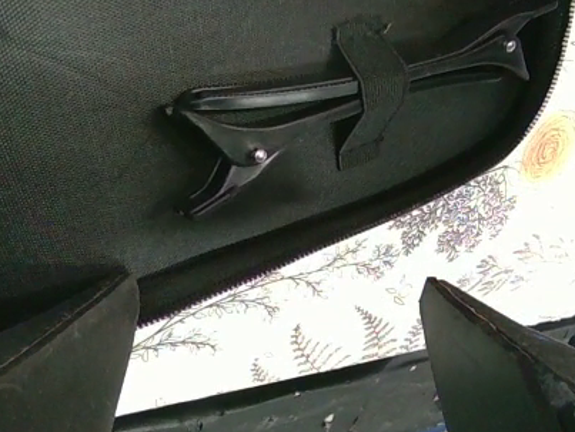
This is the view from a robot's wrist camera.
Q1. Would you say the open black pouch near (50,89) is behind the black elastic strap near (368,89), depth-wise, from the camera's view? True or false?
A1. False.

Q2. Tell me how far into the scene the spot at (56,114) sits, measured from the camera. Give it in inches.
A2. 4.8 in.

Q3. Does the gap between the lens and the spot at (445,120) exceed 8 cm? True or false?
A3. True.

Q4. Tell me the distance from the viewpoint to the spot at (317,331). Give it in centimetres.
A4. 21.8 cm.

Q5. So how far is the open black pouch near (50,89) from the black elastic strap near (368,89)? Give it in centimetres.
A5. 8.2 cm.

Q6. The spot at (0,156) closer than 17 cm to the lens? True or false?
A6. True.

